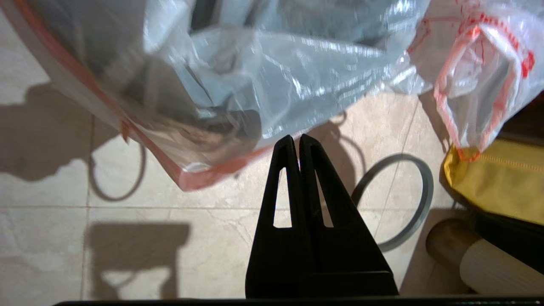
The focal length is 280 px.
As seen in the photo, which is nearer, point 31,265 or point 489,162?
point 31,265

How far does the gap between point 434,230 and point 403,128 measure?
33.3 centimetres

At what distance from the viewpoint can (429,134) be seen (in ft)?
2.163

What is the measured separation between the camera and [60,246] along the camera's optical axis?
409 mm

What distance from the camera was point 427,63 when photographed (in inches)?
19.24

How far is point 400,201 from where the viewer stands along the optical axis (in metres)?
0.693

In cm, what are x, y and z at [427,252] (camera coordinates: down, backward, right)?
(28.1, -79.6, 45.2)

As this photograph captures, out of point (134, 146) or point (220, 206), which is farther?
point (220, 206)

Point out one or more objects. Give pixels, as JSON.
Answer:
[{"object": "full trash bag", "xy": [476, 81]}]

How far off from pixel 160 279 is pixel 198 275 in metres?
0.068

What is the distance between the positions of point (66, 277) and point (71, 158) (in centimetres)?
19.7

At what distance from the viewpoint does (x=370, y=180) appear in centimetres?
62.9

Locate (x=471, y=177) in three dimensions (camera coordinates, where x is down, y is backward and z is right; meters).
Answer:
(0.053, -0.649, 0.474)

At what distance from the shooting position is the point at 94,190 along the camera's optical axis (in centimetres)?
40.5

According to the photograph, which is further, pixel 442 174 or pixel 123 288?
pixel 442 174

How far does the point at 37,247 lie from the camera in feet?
1.306

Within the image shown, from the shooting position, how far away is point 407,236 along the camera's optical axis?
737mm

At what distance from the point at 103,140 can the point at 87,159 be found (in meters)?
0.033
